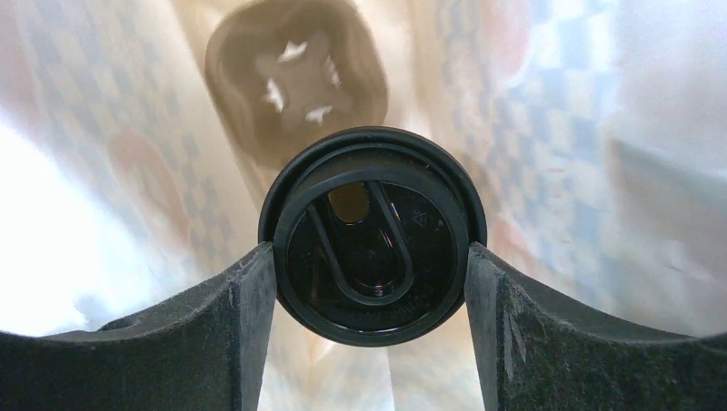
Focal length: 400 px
Taking point (294,184) as the closer one, how much farther is point (138,14)? Reply in plain English.
=> It's 83 millimeters deeper.
